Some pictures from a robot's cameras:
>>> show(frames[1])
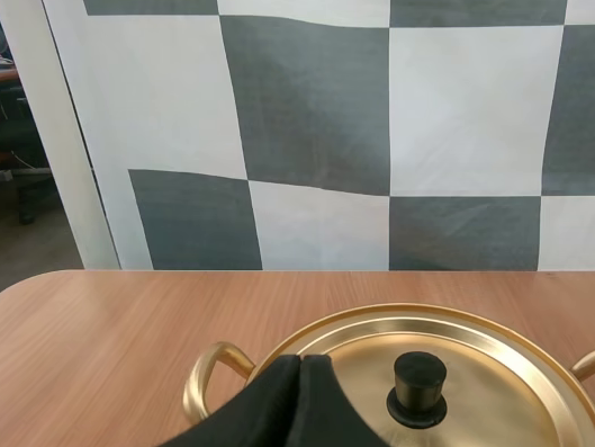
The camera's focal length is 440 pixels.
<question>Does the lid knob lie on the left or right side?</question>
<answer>Right</answer>
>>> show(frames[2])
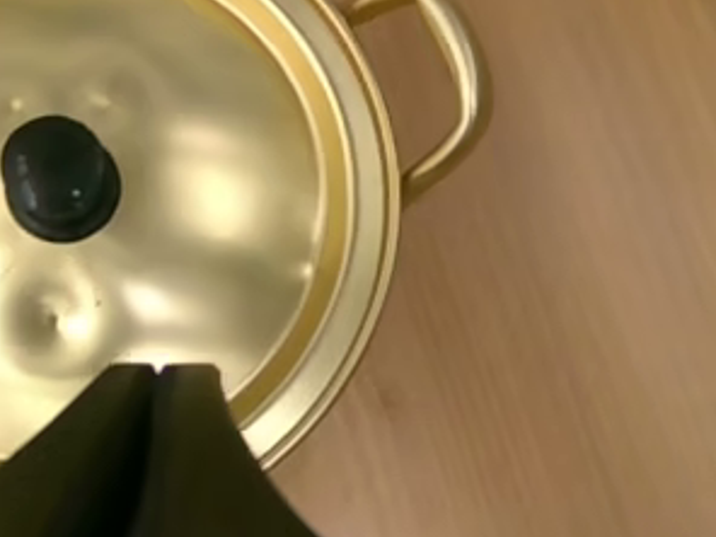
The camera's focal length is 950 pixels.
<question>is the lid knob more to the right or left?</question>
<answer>Left</answer>
